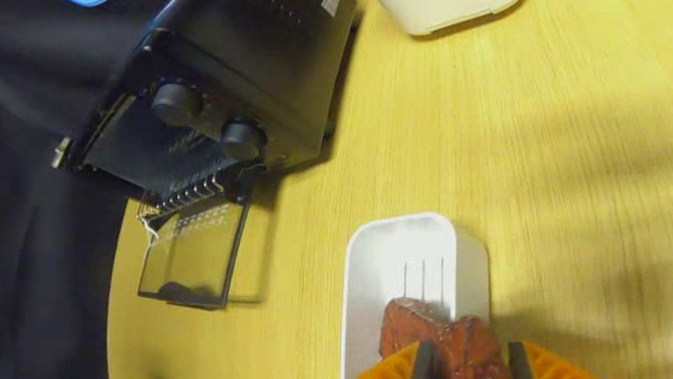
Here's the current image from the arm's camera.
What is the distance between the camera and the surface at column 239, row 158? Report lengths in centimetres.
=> That's 32.7cm.
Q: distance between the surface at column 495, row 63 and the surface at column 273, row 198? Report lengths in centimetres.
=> Somewhere around 24.6cm.
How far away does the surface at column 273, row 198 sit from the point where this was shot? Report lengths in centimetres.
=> It's roughly 38.7cm from the lens.
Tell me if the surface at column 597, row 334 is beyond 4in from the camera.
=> yes
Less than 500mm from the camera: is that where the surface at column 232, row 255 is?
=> yes
